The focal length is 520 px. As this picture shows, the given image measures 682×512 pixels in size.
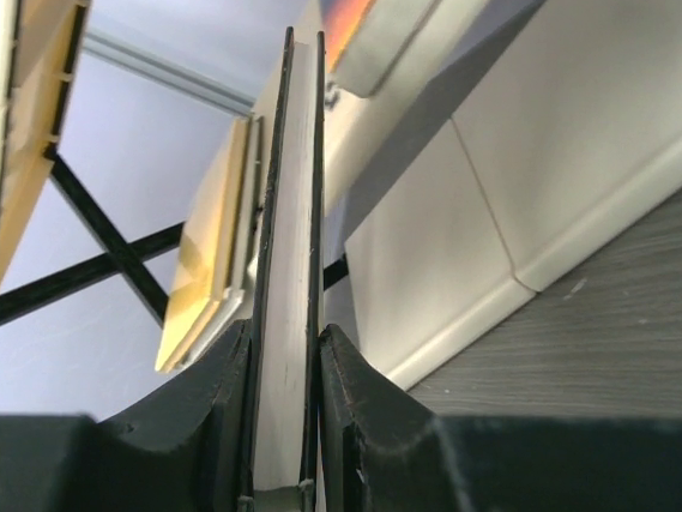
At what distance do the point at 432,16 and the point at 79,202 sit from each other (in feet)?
1.437

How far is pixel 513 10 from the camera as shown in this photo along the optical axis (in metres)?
0.601

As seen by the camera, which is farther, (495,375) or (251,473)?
(495,375)

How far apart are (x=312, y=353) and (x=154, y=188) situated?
0.718 metres

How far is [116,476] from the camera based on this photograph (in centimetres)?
4.1

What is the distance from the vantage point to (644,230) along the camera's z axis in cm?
38.9

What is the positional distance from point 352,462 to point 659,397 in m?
0.342

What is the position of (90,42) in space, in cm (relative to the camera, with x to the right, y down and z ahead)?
(-37.3, -31.8, 74.6)

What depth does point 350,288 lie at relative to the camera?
0.706 meters

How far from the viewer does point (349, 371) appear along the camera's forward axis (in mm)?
105

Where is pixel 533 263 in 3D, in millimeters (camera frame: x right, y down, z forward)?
(155, 6, 435)

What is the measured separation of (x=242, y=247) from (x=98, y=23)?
21.29 inches

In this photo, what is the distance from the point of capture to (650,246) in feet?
1.251

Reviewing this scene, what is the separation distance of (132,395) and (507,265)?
21.11 inches

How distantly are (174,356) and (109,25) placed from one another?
21.73 inches

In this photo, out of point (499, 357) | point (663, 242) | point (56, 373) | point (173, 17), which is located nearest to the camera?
point (663, 242)

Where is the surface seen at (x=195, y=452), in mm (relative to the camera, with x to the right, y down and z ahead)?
(-19, 26, 65)

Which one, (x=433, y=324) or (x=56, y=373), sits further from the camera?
(x=56, y=373)

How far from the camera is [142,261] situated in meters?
0.544

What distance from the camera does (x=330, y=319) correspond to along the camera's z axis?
2.416 feet

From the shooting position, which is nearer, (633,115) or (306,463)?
(306,463)

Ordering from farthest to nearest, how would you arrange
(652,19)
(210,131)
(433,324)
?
(210,131) → (433,324) → (652,19)

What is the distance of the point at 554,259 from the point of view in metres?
0.424
